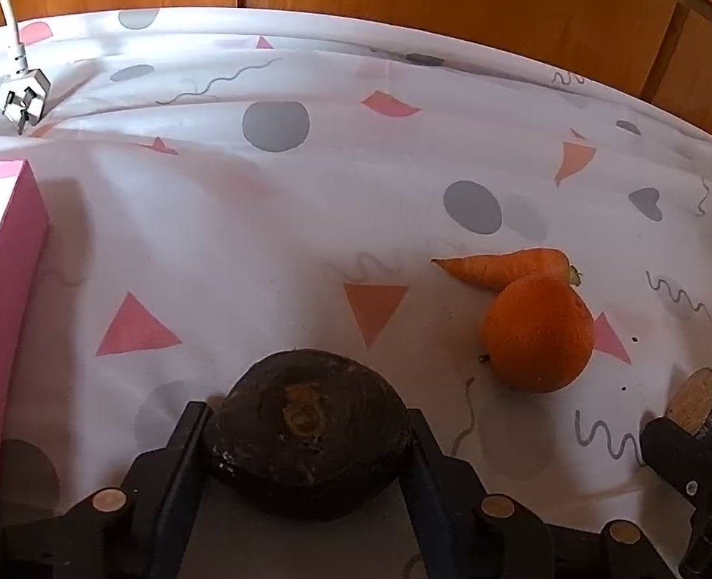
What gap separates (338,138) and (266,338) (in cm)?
11.0

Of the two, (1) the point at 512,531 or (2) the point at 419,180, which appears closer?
(1) the point at 512,531

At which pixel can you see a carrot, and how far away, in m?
(512, 265), 0.169 m

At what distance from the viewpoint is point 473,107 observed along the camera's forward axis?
275mm

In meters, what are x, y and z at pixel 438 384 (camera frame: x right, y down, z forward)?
(0.027, 0.030, 0.141)

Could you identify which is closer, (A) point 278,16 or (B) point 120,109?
(B) point 120,109

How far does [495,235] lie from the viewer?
199 mm

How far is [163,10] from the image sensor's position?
249 mm

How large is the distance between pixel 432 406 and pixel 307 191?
104 millimetres

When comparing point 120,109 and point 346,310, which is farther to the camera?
point 120,109

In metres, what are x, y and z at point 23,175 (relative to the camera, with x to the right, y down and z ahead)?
(-0.111, -0.040, 0.117)

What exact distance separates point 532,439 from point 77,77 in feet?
1.090

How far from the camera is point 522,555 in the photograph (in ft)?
0.209

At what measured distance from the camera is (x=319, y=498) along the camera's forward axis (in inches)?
3.54

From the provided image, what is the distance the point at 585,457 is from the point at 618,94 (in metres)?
0.355

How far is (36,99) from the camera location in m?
0.195

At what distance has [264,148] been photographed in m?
0.197

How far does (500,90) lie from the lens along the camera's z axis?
0.298m

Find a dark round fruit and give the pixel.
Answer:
(307, 440)
